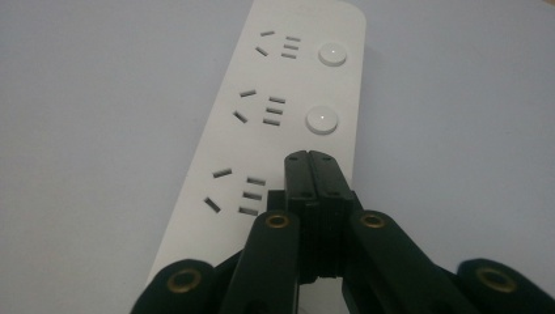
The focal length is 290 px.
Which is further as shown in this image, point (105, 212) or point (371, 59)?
point (371, 59)

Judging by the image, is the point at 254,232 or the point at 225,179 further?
the point at 225,179

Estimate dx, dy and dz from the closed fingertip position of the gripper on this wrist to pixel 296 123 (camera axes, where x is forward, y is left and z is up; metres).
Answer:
(0.015, 0.000, 0.021)

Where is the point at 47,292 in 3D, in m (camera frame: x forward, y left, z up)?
(0.119, 0.097, -0.057)

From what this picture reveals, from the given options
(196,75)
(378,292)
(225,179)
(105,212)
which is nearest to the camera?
(378,292)

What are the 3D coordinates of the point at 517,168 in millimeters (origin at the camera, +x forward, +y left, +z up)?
(161, -138, -7)

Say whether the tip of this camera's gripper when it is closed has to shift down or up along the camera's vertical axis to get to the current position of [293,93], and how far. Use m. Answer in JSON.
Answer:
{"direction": "up", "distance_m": 0.037}

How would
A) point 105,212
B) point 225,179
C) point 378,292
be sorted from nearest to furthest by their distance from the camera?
point 378,292 → point 225,179 → point 105,212

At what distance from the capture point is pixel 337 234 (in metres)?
0.072

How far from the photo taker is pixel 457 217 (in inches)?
5.73

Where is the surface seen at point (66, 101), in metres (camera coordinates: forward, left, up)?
(0.162, 0.121, 0.032)

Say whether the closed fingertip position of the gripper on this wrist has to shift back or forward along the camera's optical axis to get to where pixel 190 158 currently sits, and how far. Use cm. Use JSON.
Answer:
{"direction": "forward", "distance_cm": 3.8}

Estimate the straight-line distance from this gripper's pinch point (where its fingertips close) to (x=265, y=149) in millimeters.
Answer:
19

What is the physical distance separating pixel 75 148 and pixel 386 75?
18.9 cm

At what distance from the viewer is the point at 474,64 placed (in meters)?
0.196

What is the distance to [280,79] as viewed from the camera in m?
0.139

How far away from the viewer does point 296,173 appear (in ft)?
0.272

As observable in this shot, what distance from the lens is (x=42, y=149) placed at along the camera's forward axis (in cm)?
14.8

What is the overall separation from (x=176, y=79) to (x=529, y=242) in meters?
0.212

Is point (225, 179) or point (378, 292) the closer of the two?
point (378, 292)

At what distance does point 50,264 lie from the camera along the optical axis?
0.406ft

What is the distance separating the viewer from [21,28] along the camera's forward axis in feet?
0.604

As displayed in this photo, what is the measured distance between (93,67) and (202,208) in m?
0.131

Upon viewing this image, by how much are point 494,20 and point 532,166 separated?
0.128 m

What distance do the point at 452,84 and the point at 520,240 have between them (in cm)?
10.0

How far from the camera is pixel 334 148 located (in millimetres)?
123

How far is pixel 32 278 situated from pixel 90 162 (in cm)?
5.5
